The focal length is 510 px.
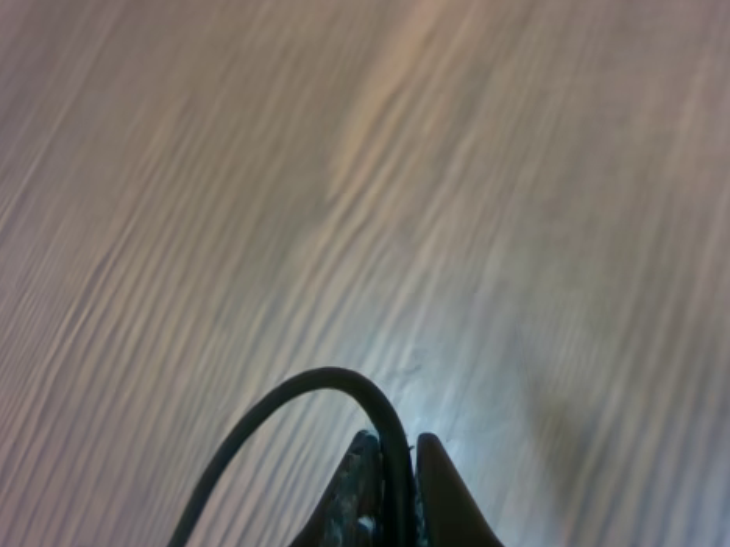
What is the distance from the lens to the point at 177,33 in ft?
1.13

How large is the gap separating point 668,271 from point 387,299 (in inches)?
5.14

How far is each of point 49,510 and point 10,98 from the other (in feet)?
0.92

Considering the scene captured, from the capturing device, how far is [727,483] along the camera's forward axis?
0.19m

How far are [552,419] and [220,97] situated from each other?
0.26 m

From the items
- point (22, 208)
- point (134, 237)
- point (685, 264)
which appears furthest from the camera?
point (22, 208)

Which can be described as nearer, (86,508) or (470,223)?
(470,223)

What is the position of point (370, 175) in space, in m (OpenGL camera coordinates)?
(0.004, 0.053, -0.273)

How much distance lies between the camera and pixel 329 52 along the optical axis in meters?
0.30

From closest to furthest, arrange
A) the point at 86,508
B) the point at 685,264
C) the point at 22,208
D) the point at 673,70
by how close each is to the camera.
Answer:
the point at 685,264, the point at 673,70, the point at 86,508, the point at 22,208

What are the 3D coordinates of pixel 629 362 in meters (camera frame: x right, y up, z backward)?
(0.116, -0.039, -0.211)

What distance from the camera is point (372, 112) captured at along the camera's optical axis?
0.28m

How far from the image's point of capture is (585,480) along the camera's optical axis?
0.675 feet

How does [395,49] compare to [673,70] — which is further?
[395,49]

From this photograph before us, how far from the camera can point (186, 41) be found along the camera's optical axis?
340mm

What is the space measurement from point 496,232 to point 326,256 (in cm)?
8.9

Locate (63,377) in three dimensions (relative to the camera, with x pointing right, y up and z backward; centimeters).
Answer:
(-17.1, -6.0, -30.4)

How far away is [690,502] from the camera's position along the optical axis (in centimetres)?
19.2

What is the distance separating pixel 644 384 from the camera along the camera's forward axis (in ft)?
0.68

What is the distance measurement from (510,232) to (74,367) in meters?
0.26

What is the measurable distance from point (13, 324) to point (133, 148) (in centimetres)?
12.9

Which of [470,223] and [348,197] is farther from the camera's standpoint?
[348,197]

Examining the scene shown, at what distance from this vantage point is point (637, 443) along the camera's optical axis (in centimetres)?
20.3
